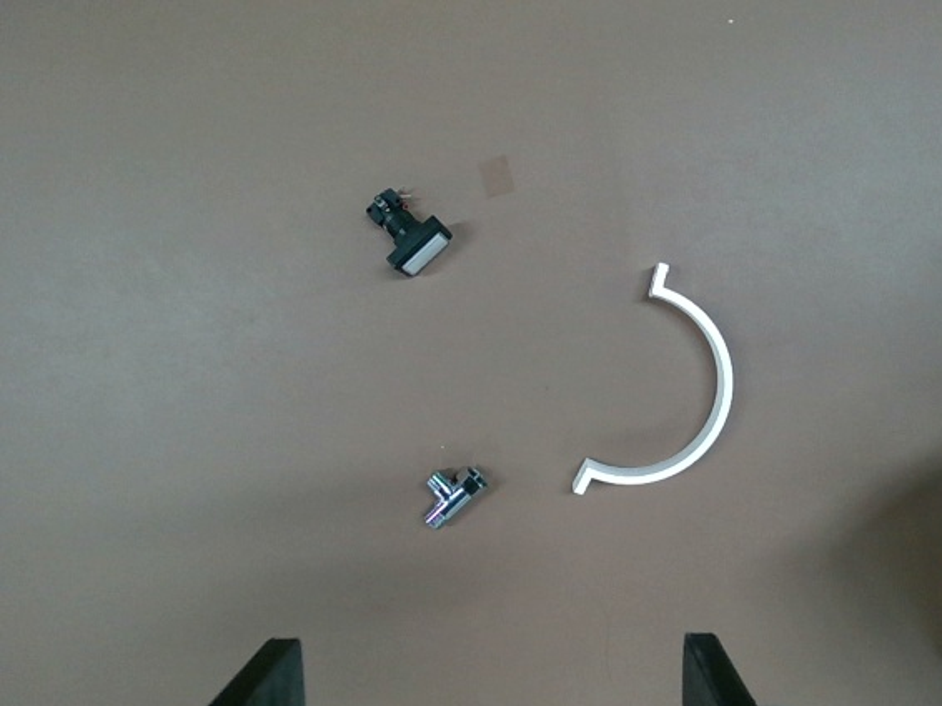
### Along the gripper's forward direction, how far do the fingertips have left to the small metal fitting located at [456, 492]? Reply in plain English.
Looks like 0.358 meters.

### What is the current distance between the fingertips and the curved white strip located at [623, 475]? Reply in plain English.
My estimate: 0.361 meters.

### to reach the small metal fitting located at [456, 492] do the jaws go right? (yes/no)
no

